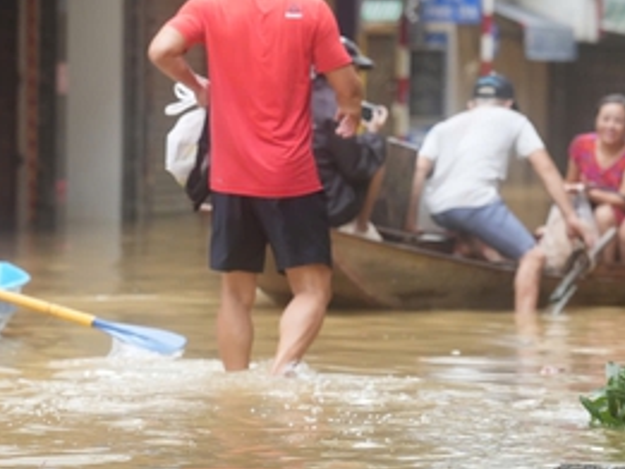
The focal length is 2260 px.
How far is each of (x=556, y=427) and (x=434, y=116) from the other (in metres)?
30.1

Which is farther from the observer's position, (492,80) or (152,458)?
(492,80)

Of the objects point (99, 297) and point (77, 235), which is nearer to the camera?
point (99, 297)

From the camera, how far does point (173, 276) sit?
53.2 feet

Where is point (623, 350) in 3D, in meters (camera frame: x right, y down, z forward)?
(1.51, 0.56, 10.97)

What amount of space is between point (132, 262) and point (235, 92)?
9.12 meters

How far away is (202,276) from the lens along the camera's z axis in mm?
16318

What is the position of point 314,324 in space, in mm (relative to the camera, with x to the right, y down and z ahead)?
(10, 348, 8794)

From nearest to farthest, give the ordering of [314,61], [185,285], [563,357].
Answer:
[314,61], [563,357], [185,285]

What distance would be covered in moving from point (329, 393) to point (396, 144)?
6.18 meters

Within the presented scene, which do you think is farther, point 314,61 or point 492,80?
point 492,80

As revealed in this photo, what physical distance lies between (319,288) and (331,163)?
339 cm

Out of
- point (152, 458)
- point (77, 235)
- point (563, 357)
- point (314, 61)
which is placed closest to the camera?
point (152, 458)

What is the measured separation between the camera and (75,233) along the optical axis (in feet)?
69.1

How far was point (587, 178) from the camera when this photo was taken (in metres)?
14.7

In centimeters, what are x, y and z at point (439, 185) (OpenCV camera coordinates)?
(76, -29, 1357)

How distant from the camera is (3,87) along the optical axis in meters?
22.3

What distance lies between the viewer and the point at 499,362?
33.5 feet

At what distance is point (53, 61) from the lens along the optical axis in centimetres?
2312

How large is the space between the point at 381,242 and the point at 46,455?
6.04 m

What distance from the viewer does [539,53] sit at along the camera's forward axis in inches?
1531

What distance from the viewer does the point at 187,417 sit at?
7.71m

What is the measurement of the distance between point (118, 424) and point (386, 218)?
23.8 feet
